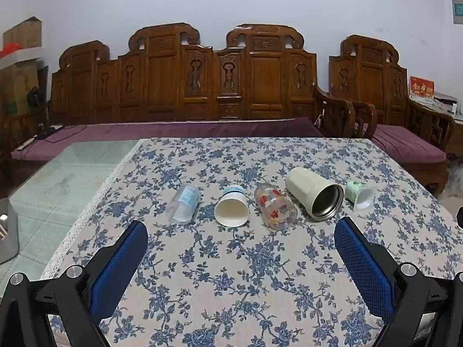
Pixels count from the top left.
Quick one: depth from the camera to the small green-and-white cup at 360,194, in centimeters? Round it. approximately 51 cm
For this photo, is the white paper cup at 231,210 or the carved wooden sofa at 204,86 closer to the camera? the white paper cup
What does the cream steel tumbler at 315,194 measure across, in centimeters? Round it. approximately 8 cm
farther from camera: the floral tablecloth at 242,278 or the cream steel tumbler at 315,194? the cream steel tumbler
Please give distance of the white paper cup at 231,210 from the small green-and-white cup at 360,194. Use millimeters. approximately 306 mm
